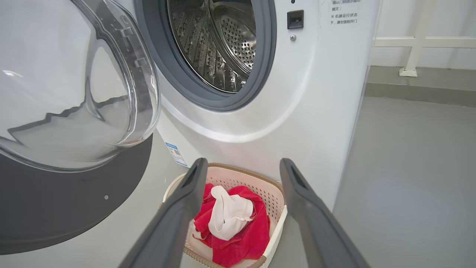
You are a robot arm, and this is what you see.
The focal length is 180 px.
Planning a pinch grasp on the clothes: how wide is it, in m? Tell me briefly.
0.094 m or so.

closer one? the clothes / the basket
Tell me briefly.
Should be the clothes.

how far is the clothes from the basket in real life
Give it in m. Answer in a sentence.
It comes to 0.128 m.

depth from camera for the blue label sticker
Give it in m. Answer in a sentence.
That's 0.729 m.

